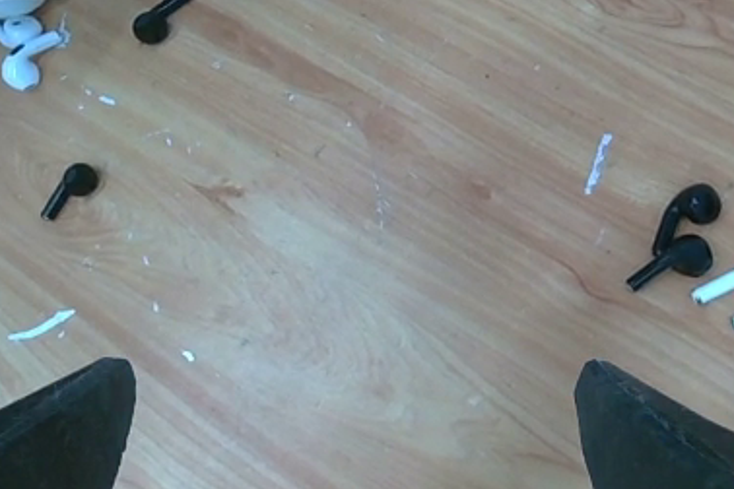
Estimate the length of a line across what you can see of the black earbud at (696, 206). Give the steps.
Actual size ~ 2.5 cm
Opposite edges: (659, 229), (717, 194)
Size in the image = sqrt((717 - 659)**2 + (229 - 194)**2) = 68 px
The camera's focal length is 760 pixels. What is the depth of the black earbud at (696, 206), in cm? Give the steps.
Distance from the camera = focal length * actual size / size in the image = 760 * 2.5 / 68 = 27.9 cm
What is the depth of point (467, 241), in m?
0.31
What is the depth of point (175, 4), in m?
0.34
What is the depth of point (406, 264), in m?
0.31
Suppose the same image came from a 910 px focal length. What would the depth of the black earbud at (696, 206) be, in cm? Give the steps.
Distance from the camera = focal length * actual size / size in the image = 910 * 2.5 / 68 = 33.5 cm
